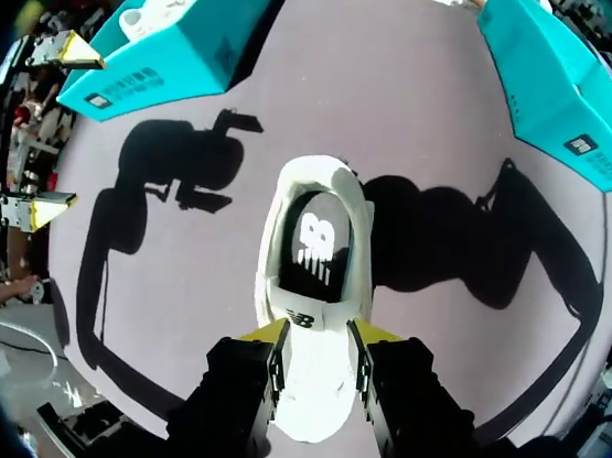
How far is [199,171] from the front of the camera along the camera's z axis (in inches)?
10.40

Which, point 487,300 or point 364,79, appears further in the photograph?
point 364,79

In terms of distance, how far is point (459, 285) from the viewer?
0.215 m

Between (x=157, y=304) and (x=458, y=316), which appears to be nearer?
(x=458, y=316)

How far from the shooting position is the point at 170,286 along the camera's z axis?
0.262 m

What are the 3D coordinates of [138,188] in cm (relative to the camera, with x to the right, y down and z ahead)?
(-25.3, -6.1, 28.0)

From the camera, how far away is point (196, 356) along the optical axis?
0.826 ft

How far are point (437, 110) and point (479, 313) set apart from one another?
0.837 feet

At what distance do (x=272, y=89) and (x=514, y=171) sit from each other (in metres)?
0.338

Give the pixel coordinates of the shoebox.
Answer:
[163,56]

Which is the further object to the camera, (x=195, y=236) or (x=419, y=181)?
(x=195, y=236)

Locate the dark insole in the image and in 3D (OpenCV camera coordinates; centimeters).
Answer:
(317, 248), at (0.9, 1.6, 19.8)

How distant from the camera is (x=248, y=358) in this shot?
82 mm

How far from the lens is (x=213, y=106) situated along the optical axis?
0.269 m

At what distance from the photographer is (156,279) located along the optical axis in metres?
0.266

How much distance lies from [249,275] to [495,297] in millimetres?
298

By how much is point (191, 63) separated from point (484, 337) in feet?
1.606

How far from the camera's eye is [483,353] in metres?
0.201

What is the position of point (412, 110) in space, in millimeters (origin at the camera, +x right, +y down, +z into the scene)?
(126, -144, 232)
